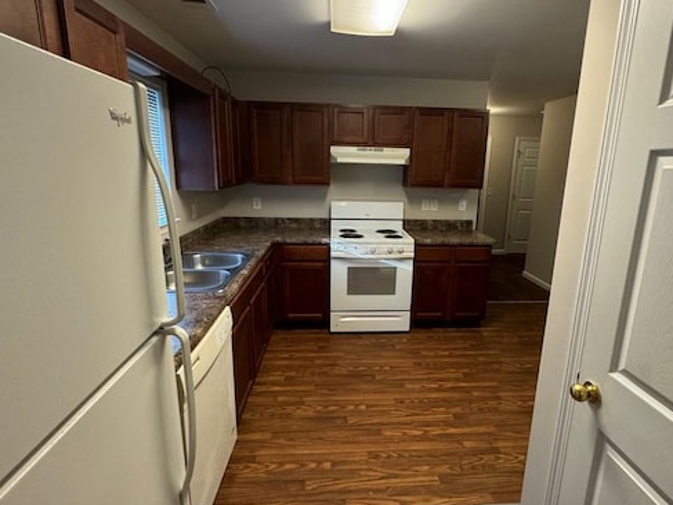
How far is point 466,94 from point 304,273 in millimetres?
2494

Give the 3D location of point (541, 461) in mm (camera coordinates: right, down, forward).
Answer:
(774, 782, 1313)

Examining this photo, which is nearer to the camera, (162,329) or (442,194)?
(162,329)

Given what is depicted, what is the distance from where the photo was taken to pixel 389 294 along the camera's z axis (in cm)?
332

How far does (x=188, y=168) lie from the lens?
2.67 m

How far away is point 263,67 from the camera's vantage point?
10.8 feet

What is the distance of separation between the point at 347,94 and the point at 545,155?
3.02 metres

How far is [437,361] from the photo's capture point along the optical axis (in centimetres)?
294

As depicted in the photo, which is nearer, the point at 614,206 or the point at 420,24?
the point at 614,206

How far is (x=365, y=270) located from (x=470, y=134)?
1705 mm

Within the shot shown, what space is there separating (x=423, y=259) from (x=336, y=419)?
165cm

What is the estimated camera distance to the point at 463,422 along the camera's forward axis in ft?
7.35

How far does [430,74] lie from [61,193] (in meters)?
3.46

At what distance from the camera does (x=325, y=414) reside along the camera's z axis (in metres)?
2.34

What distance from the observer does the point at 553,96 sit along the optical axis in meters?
4.14

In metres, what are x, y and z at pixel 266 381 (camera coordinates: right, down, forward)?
(-0.51, 0.94, 2.69)

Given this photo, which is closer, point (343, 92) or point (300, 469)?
point (300, 469)

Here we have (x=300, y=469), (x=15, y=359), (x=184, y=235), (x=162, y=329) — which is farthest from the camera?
(x=184, y=235)

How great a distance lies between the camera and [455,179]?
11.5ft

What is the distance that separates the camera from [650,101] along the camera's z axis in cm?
75

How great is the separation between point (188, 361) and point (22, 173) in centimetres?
67

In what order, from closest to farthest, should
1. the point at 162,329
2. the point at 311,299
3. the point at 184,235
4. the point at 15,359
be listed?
the point at 15,359
the point at 162,329
the point at 184,235
the point at 311,299

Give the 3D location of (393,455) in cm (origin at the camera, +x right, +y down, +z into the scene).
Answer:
(33, 113, 200)
